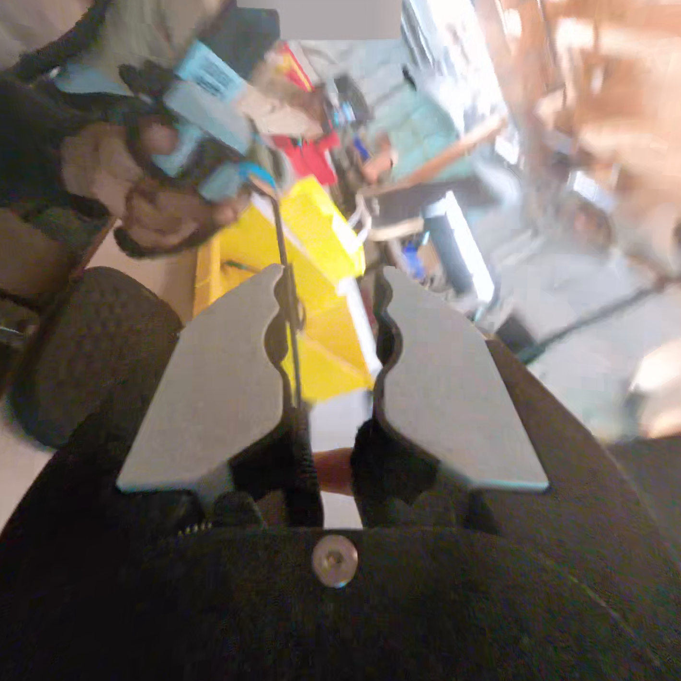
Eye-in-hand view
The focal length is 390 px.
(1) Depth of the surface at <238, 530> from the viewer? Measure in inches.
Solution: Depth: 2.2 inches.
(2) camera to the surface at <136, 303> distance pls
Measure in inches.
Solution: Close to 14.9 inches.
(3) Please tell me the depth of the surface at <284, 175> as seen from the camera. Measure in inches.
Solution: Around 7.2 inches.
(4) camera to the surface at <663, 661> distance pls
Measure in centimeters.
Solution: About 5.1 centimeters from the camera.
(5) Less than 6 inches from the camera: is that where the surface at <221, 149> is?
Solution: no
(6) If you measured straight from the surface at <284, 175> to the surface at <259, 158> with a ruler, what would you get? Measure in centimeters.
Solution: It comes to 1.6 centimeters.
